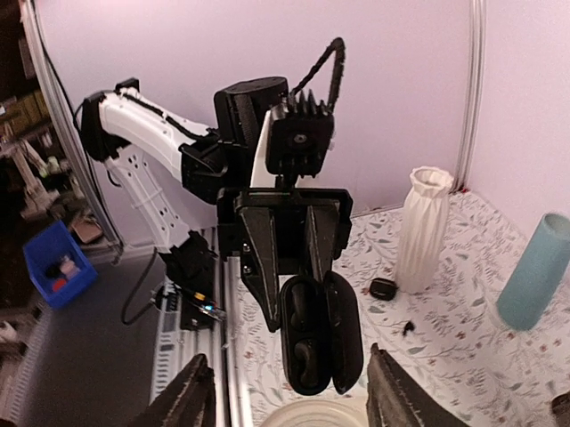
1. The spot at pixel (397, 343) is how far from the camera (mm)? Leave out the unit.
464
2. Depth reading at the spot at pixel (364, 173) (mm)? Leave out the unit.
780
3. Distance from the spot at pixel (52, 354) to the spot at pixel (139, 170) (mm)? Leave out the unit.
477
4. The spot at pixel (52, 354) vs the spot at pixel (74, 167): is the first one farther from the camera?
no
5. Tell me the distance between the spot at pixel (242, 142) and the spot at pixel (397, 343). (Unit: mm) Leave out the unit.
418
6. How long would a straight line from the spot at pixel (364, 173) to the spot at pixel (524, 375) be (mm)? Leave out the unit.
604
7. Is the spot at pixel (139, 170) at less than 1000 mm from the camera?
yes
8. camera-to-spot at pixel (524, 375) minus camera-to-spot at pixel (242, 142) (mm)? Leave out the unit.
82
